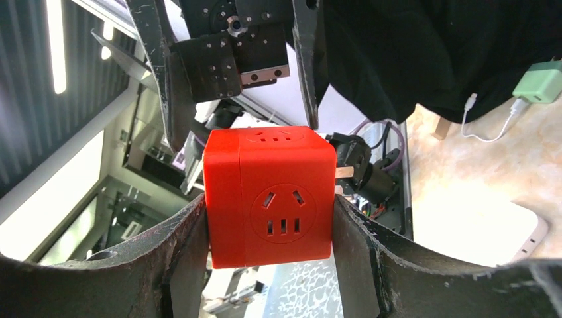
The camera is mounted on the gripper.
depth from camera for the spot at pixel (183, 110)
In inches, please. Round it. about 8 in
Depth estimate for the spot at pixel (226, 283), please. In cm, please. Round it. about 105 cm
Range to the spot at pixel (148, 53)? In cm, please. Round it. about 18 cm
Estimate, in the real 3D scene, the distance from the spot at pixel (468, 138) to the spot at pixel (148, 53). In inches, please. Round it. about 18 in
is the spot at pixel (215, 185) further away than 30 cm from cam no
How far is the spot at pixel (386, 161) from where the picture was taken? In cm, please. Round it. about 57 cm
